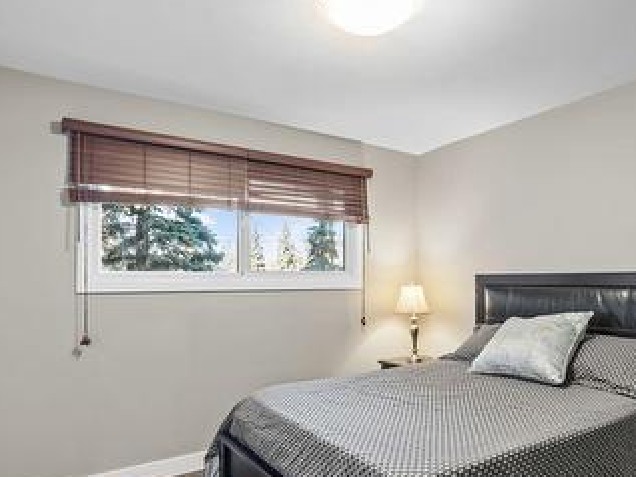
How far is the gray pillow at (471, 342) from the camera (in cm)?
317.1
